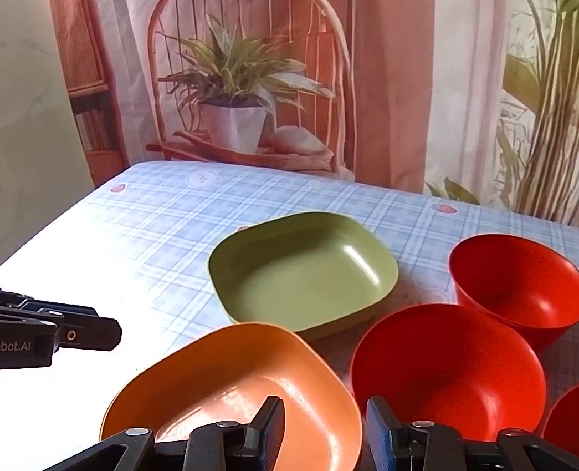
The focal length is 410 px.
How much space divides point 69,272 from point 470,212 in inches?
18.99

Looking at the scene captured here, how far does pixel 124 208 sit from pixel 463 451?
555 mm

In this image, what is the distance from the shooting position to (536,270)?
1.034ft

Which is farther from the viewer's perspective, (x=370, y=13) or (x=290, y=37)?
(x=290, y=37)

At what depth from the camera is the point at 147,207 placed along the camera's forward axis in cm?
54.1

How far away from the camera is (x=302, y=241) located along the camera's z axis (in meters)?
0.412

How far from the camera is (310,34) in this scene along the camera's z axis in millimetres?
566

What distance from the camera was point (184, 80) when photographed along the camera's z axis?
0.727 m

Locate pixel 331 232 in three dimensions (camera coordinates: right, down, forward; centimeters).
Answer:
(4.1, -0.3, 41.0)

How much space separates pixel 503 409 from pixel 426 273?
166mm

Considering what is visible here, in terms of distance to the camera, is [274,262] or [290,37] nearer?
[274,262]

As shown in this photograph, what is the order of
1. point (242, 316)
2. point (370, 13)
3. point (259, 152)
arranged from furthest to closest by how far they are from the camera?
point (259, 152) → point (370, 13) → point (242, 316)

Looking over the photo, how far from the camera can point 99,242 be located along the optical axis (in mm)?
485

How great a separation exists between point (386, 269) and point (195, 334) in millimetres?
170

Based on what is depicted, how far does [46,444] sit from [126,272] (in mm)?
208

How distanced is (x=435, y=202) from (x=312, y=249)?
0.189m

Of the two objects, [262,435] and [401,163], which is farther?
[401,163]

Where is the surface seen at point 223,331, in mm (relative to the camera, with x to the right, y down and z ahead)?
(-47, 66, 282)

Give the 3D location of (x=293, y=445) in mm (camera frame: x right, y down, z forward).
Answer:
(1, 127, 231)

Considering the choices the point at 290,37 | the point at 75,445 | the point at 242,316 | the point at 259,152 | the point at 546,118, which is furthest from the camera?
the point at 259,152

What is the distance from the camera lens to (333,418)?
0.226 metres

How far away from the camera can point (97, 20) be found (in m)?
0.744

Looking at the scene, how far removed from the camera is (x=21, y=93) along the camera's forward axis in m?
0.955
